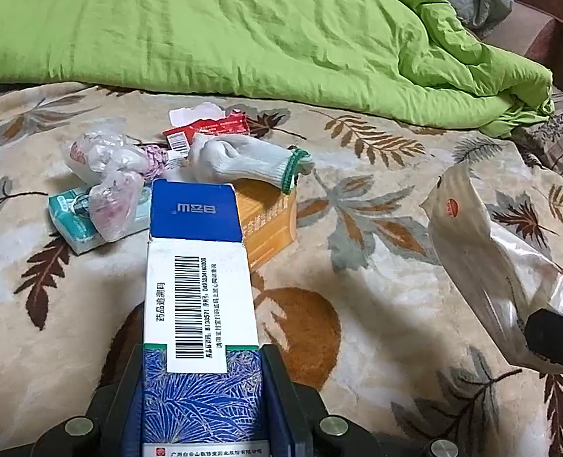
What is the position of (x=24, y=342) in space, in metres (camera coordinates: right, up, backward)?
(-0.133, -0.059, -0.155)

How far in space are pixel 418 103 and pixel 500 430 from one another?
0.52m

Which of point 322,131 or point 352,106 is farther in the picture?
point 352,106

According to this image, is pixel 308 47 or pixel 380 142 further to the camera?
pixel 308 47

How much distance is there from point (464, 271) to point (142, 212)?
203mm

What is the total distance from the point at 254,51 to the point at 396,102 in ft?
0.77

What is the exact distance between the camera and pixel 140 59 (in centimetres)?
45.6

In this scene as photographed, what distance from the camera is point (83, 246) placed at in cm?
21.6

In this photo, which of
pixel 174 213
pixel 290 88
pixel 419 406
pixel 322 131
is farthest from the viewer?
pixel 290 88

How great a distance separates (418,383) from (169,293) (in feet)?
0.52

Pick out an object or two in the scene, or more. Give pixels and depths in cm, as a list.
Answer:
- blue-and-white medicine carton (200, 304): 10.9 cm
- white glove (246, 156): 23.8 cm

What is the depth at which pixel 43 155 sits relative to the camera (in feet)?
0.92

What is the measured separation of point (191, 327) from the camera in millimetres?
103

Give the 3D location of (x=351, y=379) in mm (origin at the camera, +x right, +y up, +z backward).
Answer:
(40, -79, -188)

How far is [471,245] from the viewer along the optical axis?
0.521ft

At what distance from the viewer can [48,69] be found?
41.8 cm

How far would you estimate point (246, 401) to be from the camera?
0.10 meters

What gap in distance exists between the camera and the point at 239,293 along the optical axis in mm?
117
